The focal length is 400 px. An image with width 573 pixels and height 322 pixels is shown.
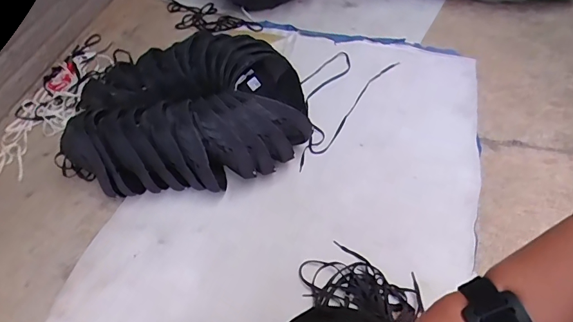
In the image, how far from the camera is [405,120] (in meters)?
1.118

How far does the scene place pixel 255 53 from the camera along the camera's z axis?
3.306 feet

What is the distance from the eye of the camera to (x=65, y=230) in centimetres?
95.0

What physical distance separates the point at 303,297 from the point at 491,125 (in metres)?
0.674

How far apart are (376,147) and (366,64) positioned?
1.203 ft

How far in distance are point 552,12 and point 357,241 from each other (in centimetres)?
126.2

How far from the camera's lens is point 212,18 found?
1.529 meters

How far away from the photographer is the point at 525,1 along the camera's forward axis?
1493mm

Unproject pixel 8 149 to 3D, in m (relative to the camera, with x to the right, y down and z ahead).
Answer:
(-0.765, -0.031, 1.112)

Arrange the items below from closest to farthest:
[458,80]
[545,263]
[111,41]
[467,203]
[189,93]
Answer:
[545,263] < [467,203] < [189,93] < [458,80] < [111,41]

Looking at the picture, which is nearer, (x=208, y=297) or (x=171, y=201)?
(x=208, y=297)

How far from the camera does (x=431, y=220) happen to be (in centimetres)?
89.2

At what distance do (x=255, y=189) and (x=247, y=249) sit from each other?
15.6 centimetres

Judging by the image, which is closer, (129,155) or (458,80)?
(129,155)

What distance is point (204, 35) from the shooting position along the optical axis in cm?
106.8

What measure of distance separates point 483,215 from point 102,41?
1.375 meters

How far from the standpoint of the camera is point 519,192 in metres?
0.914

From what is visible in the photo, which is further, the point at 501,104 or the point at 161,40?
the point at 161,40

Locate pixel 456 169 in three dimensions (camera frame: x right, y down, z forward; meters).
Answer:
(0.412, 0.019, 0.980)

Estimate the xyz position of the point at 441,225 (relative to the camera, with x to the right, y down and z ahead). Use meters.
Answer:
(0.338, 0.140, 0.883)

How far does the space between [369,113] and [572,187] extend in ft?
1.649

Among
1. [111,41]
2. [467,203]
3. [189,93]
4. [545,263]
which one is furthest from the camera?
[111,41]

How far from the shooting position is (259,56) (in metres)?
0.996
